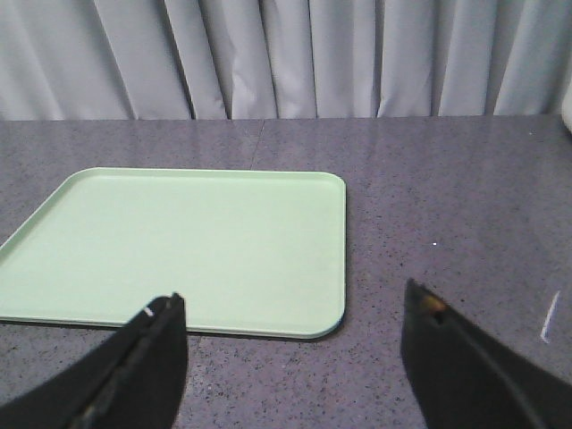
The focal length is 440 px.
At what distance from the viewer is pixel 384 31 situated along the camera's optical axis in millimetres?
674

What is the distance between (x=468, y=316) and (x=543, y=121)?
1.500 feet

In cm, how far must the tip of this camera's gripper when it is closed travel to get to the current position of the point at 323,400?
25.1

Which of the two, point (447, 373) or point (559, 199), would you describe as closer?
point (447, 373)

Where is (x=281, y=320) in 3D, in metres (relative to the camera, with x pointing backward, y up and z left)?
(-0.398, -0.105, 0.001)

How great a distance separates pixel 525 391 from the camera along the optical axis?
0.068 m

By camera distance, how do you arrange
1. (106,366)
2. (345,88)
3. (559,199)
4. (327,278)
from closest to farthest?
(106,366), (327,278), (559,199), (345,88)

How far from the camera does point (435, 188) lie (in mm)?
565

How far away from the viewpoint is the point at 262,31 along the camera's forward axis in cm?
69.8

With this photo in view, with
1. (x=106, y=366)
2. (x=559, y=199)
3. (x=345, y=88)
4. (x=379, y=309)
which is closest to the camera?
(x=106, y=366)

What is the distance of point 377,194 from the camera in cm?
56.0

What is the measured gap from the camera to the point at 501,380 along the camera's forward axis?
0.235ft

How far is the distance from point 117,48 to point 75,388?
29.20 inches

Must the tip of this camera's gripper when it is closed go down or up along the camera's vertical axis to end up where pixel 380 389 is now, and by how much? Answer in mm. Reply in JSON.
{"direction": "down", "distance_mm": 111}

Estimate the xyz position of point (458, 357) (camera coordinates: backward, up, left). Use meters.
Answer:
(-0.083, -0.029, -0.033)

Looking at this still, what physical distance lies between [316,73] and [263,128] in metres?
0.125

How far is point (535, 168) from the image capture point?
0.591 metres

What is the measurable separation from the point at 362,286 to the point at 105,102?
590 mm

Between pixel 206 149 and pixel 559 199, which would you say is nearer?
pixel 559 199

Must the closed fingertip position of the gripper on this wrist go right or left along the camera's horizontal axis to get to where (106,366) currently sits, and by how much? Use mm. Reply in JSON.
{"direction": "left", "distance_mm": 35}

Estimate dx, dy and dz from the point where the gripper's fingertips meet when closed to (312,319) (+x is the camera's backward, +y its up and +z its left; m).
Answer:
(-0.280, -0.072, -0.023)

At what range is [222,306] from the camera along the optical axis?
41.4 cm

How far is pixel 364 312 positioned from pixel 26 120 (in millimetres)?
733

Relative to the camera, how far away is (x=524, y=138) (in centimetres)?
66.1

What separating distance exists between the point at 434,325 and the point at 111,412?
64mm

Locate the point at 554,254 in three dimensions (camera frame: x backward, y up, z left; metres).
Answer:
(-0.454, -0.051, -0.278)

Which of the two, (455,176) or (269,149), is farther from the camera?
(269,149)
